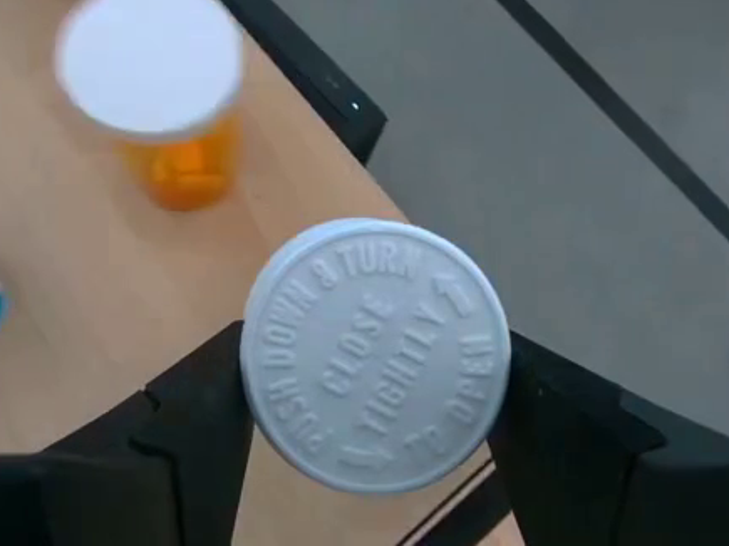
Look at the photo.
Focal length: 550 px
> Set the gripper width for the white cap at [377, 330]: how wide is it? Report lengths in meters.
0.043 m
